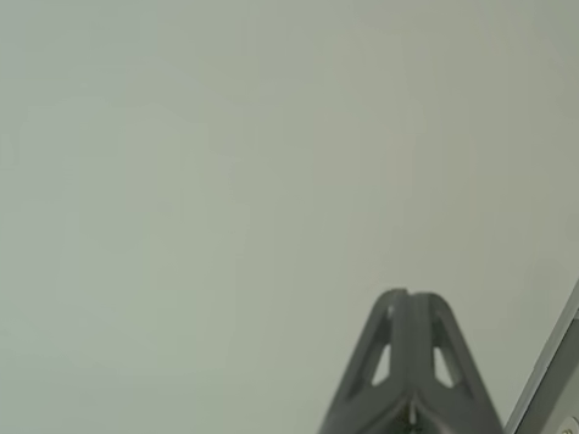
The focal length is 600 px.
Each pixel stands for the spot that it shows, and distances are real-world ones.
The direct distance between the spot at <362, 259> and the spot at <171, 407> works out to 33.9 cm.
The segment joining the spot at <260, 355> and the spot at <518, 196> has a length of 37.9 cm.
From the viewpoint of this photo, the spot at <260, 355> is 77.3 cm away.
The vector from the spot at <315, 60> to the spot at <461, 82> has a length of 14.8 cm.
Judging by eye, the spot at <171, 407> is 81.5 cm from the camera.
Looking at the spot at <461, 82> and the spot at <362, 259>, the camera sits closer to the spot at <461, 82>.
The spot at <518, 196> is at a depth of 65.3 cm.
